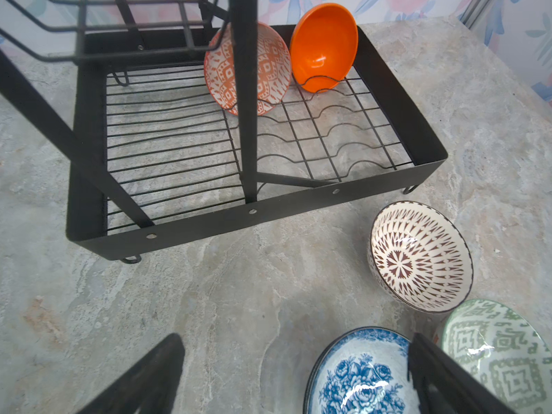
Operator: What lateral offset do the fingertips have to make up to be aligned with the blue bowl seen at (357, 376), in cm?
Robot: 5.8 cm to the right
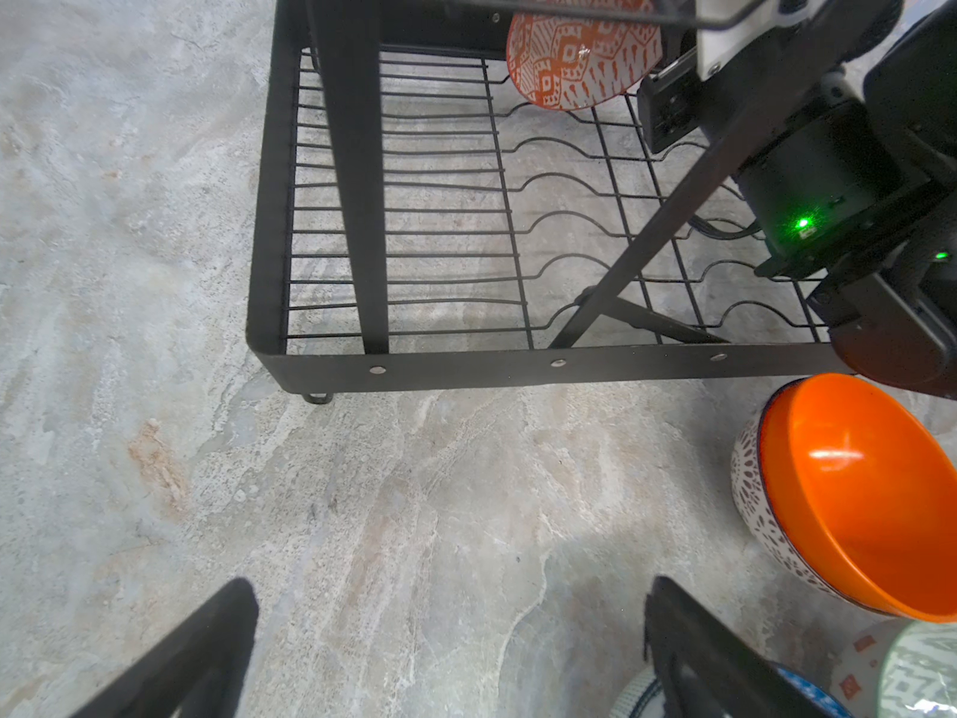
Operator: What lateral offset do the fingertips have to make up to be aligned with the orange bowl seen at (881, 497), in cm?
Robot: 25.2 cm to the right
